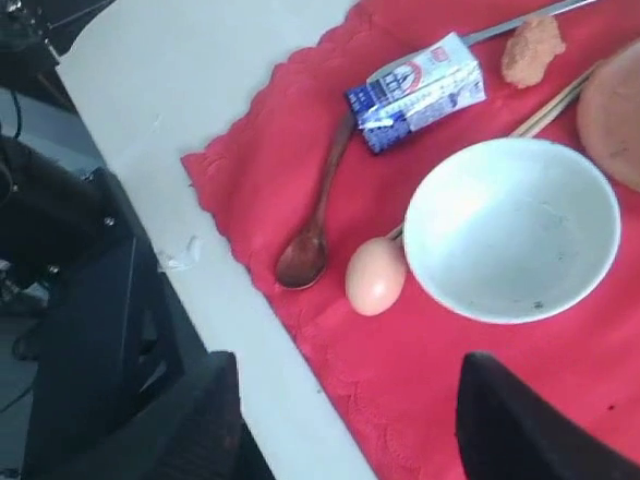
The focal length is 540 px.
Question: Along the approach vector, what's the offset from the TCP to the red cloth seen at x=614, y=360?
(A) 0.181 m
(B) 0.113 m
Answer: A

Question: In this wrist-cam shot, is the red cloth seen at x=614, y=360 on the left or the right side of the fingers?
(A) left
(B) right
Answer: B

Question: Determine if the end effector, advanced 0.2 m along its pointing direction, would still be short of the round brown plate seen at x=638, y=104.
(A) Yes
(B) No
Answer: A

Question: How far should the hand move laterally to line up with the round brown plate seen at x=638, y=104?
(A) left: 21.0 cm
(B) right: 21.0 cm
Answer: B

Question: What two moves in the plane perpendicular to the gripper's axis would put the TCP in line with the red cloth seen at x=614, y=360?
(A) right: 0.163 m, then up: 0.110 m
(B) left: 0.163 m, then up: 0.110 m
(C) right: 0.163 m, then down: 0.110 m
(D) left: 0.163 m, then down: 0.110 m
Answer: C

